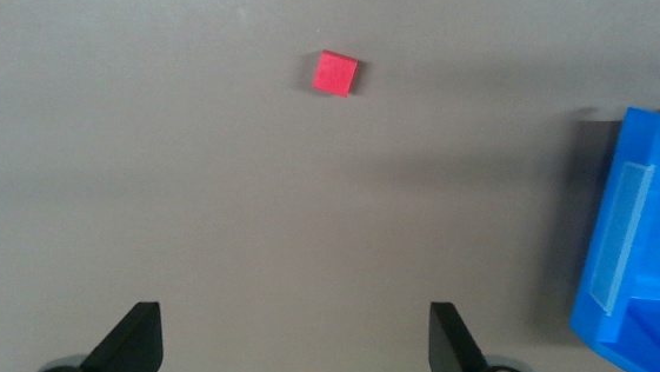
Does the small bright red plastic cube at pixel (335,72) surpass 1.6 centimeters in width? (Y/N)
Y.
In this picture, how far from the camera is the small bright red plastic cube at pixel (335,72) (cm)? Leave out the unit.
44
